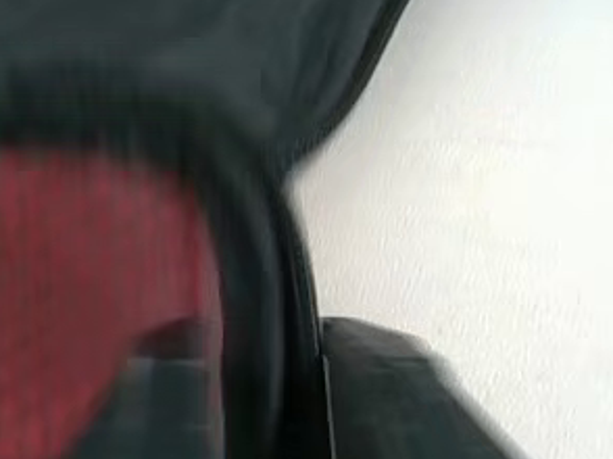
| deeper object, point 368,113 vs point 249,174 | Point 368,113 |
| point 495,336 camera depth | 0.13 m |
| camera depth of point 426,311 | 0.13 m |
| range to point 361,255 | 0.14 m |
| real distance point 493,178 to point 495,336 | 0.03 m |
